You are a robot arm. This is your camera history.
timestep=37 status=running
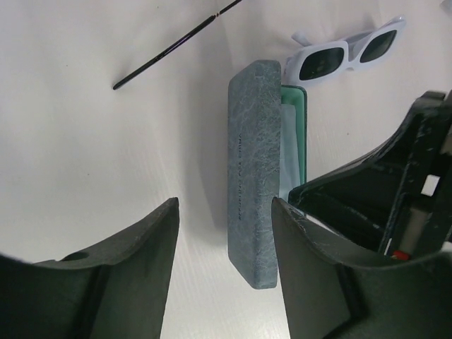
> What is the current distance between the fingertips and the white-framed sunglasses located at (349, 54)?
23.3 centimeters from the fingertips.
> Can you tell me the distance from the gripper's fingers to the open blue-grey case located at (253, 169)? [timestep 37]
Something like 4.8 centimeters.
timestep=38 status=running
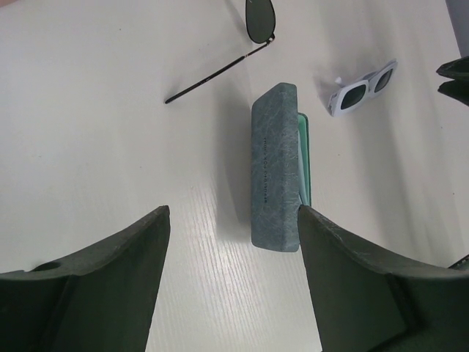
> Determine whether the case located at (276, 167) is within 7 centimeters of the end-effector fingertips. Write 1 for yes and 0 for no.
0
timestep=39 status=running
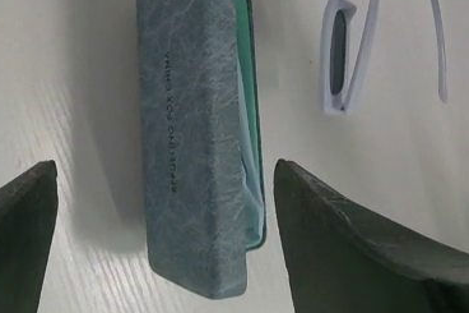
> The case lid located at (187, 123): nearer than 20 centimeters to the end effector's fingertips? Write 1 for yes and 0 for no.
1
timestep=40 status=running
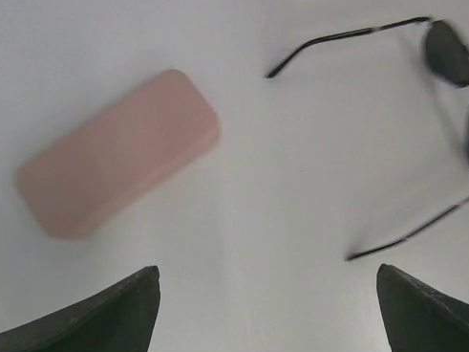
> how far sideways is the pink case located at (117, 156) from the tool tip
Close to 12.1 centimeters to the left.
